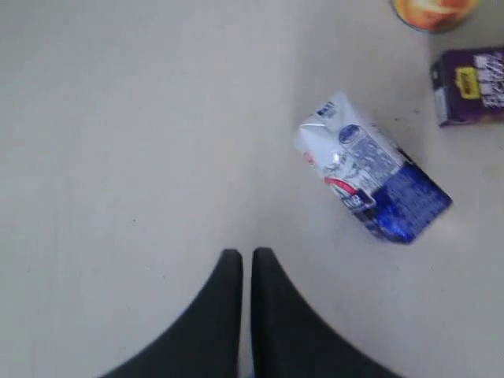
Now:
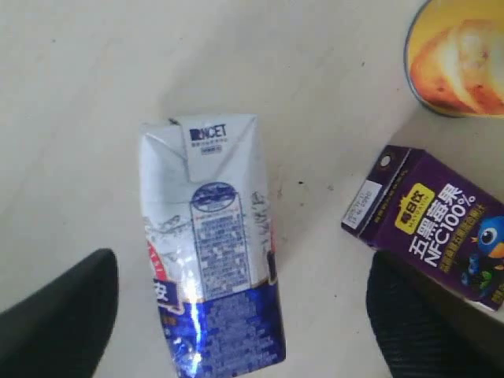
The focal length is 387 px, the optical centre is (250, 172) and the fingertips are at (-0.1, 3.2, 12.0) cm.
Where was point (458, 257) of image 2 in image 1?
out of view
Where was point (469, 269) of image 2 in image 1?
out of view
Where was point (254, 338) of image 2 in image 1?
[423, 194]
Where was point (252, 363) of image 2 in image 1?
[432, 210]
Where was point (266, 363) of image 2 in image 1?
[441, 207]
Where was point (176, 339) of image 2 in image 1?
[382, 219]
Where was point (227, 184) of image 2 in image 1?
[351, 125]
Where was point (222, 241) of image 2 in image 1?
[367, 152]
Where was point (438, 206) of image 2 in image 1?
[483, 73]
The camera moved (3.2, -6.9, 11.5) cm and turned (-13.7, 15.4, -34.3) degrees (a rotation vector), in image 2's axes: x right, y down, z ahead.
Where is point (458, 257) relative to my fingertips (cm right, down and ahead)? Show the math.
Match in image 1: out of view, so can't triangulate
Depth by eye ≈ 19.0 cm
Right of the camera = (x - centre x) × depth / focal length = (458 - 250) × 19.0 / 387 = 10.2 cm
Down from the camera = (y - centre y) × depth / focal length = (257 - 172) × 19.0 / 387 = 4.2 cm
From the fingertips = (right, down, depth) - fingertips = (10.2, 4.2, 19.0) - (-0.1, 3.2, 12.0) = (10.3, 1.0, 7.0) cm
If I closed now, would that point be between the fingertips? no
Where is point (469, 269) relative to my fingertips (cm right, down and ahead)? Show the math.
Match in image 1: out of view, so can't triangulate
Depth by eye ≈ 19.3 cm
Right of the camera = (x - centre x) × depth / focal length = (469 - 250) × 19.3 / 387 = 10.9 cm
Down from the camera = (y - centre y) × depth / focal length = (269 - 172) × 19.3 / 387 = 4.8 cm
From the fingertips = (right, down, depth) - fingertips = (10.9, 4.8, 19.3) - (-0.1, 3.2, 12.0) = (11.0, 1.6, 7.3) cm
If I closed now, would that point be between the fingertips? no
